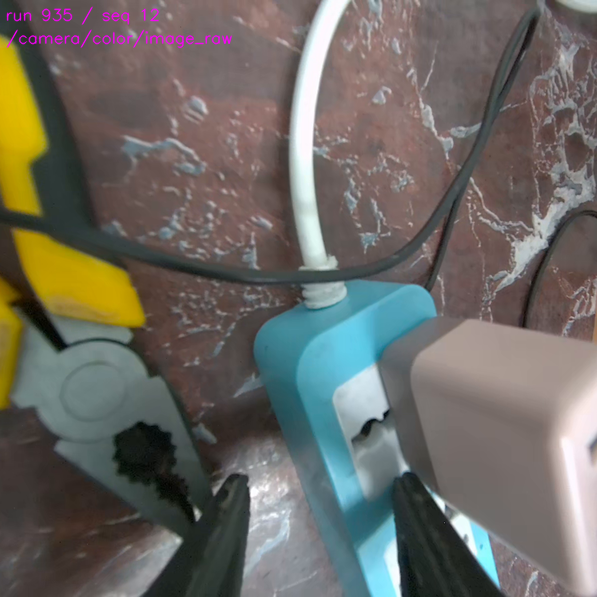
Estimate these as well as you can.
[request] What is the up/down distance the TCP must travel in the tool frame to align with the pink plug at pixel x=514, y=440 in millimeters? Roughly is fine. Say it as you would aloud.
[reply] Up forty millimetres
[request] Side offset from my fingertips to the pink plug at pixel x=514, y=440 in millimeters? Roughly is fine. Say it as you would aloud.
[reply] Right thirty-five millimetres
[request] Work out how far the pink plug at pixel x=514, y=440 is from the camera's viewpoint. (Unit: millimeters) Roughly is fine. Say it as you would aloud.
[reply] Fifty-nine millimetres
